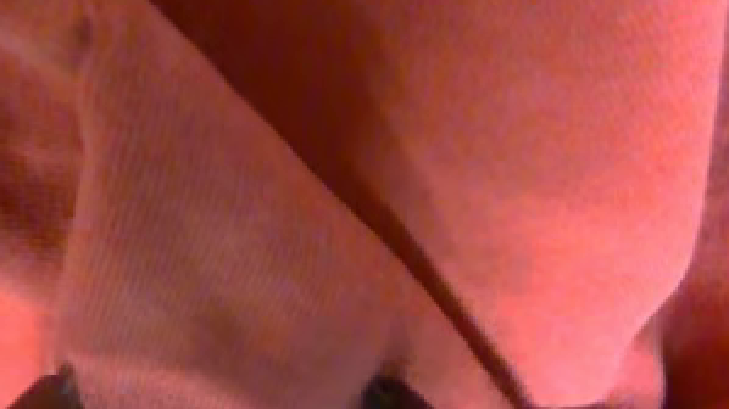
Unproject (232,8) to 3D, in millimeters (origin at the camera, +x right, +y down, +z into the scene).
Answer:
(-15, -22, 87)

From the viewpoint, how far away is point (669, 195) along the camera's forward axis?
9.8cm

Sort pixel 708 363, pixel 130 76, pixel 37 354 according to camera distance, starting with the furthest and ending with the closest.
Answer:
pixel 708 363, pixel 37 354, pixel 130 76

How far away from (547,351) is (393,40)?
4.4cm

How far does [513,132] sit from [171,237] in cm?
4.0

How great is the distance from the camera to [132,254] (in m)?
0.078

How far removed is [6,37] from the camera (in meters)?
0.075

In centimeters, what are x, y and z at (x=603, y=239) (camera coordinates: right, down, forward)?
(2.7, 0.4, 9.9)

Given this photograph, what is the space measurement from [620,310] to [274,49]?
0.174 ft

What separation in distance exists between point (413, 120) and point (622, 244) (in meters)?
0.029

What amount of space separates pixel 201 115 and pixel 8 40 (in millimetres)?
21

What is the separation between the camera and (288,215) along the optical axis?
83mm

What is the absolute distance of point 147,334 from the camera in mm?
81

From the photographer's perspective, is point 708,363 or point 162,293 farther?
point 708,363

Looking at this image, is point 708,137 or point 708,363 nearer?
point 708,137

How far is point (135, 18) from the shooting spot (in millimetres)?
75

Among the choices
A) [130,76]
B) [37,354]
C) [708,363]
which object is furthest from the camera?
[708,363]

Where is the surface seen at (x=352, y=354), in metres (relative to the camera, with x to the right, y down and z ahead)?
(-0.002, 0.016, 0.089)

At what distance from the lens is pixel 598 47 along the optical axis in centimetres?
9.0

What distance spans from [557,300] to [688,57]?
3.2cm

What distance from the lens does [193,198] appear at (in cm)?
7.8

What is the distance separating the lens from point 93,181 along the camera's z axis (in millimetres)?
77

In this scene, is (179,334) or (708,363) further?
(708,363)
